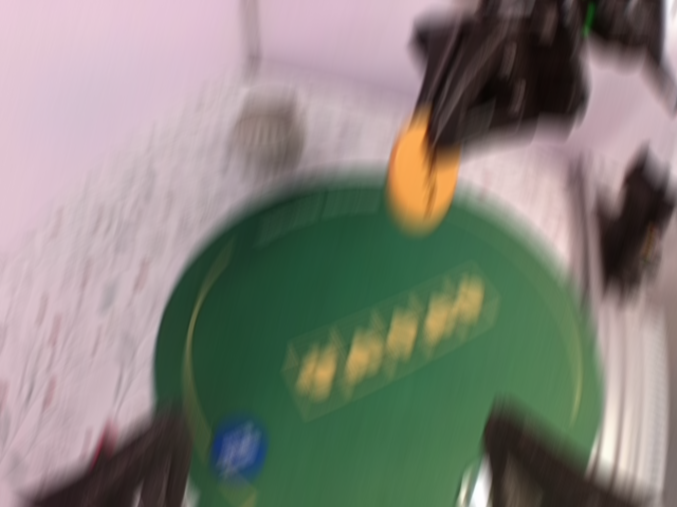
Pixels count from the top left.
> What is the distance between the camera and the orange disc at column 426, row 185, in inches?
around 6 inches
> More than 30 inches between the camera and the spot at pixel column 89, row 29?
no
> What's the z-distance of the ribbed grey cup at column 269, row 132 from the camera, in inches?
around 17 inches
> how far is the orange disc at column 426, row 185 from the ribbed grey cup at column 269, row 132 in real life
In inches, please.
around 13 inches
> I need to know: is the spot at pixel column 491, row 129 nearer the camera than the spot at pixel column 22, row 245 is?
yes
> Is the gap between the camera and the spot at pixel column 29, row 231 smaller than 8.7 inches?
no
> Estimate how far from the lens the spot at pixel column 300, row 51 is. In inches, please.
around 27 inches
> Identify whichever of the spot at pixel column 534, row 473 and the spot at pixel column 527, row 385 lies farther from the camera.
the spot at pixel column 527, row 385
